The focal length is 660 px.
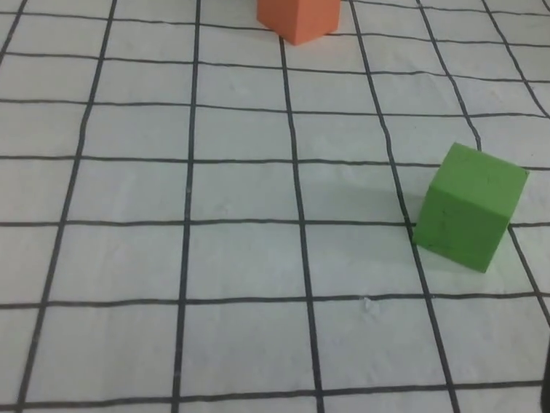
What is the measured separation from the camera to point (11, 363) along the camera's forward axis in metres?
0.228

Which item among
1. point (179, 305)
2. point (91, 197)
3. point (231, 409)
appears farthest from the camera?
point (91, 197)

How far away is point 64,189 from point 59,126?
0.042 metres

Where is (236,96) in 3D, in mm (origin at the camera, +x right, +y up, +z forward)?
(-20, 57, 342)

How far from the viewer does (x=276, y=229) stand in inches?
10.95

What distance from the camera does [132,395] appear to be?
223 mm

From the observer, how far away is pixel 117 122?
32.1 centimetres

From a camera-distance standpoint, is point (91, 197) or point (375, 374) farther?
point (91, 197)

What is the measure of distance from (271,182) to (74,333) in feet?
0.349

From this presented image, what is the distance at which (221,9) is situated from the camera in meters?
0.403

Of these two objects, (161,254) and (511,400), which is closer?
(511,400)

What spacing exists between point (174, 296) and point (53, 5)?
22.2 cm

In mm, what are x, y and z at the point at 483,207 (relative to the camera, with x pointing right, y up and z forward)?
(81, 0, 250)

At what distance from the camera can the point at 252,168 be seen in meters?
0.304

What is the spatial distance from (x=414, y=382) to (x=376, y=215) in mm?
82

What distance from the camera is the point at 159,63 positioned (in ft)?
1.175

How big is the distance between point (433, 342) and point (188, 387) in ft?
0.297

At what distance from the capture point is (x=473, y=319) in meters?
0.252

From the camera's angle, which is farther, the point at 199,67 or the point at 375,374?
the point at 199,67

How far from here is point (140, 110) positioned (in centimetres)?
32.8

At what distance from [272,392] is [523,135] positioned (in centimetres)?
20.1

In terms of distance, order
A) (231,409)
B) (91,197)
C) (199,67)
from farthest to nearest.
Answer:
(199,67), (91,197), (231,409)

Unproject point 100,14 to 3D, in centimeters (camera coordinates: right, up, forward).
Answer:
(-10.0, 11.0, 38.8)
